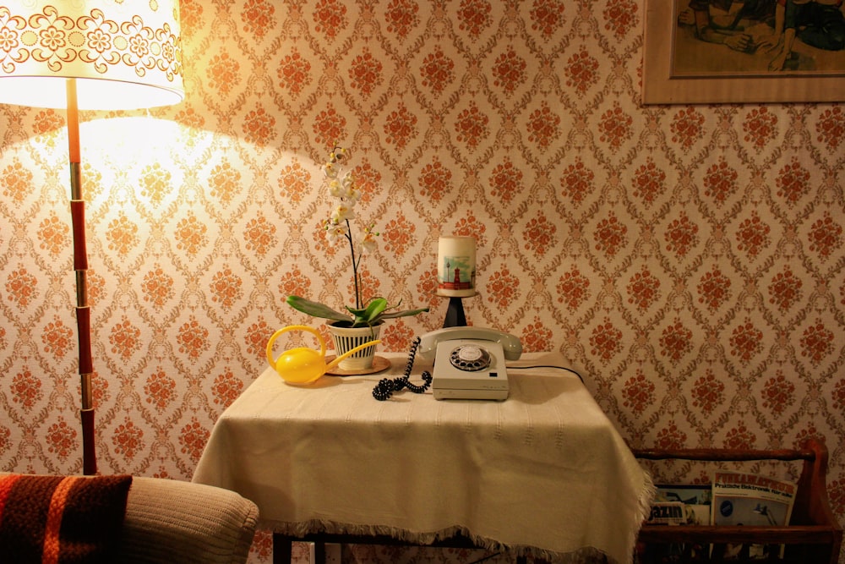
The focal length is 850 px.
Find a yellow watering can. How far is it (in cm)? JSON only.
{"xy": [305, 358], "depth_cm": 194.3}
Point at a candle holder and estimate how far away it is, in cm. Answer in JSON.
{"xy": [455, 276], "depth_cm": 203.1}
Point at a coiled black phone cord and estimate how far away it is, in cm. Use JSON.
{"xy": [403, 380], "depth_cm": 192.5}
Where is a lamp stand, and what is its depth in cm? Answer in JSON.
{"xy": [80, 282], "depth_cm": 198.9}
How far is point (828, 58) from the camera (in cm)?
208.5
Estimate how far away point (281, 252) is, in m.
2.254
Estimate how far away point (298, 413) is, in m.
1.800
